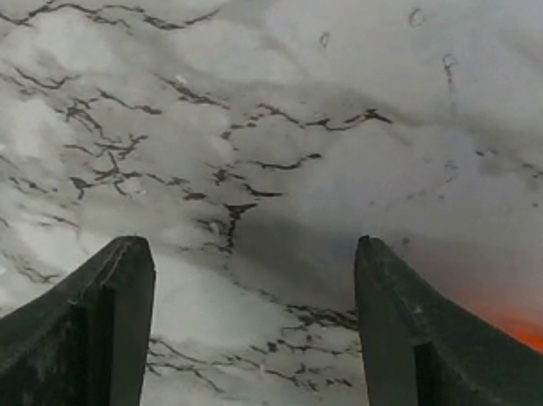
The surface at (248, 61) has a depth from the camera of 14.6 cm.
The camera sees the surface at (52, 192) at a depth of 17.7 cm.
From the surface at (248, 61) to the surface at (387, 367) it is 7.1 cm.
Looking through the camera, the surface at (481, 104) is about 13.2 cm away.
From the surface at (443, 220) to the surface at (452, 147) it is 1.6 cm.
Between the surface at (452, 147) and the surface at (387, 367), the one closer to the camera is the surface at (387, 367).
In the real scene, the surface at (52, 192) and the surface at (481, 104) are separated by 10.6 cm, point to point.
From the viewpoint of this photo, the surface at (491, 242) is 14.1 cm away.
